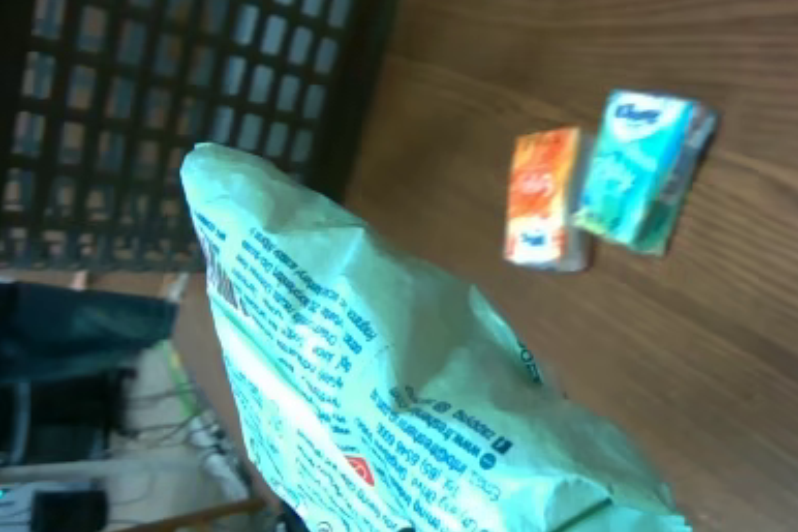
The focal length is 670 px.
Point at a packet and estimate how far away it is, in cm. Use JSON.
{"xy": [656, 127], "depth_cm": 32.0}
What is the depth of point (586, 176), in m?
0.362
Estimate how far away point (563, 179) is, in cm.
35.8
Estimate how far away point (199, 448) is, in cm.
283.3
